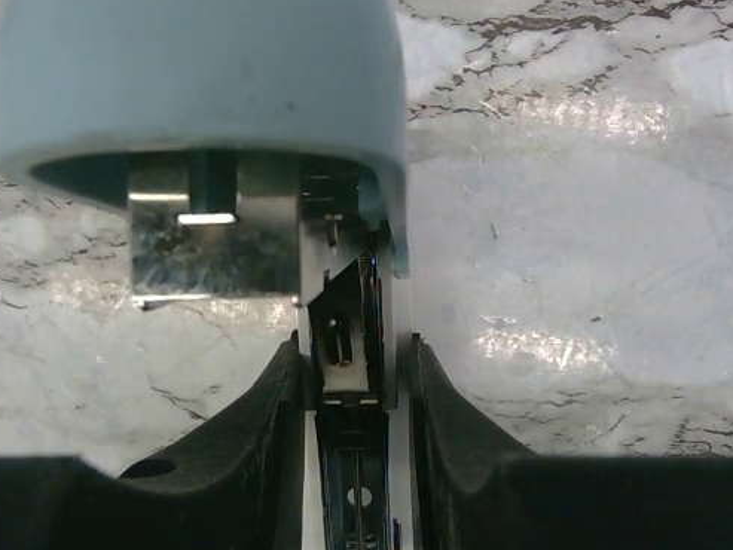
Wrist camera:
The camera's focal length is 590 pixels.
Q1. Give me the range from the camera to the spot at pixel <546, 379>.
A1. About 15.6 cm.

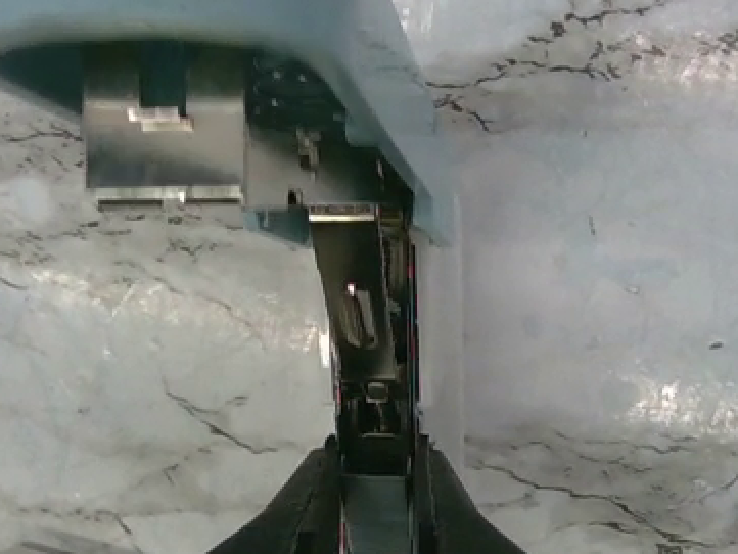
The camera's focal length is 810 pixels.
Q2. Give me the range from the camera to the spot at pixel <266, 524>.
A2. About 10.4 cm.

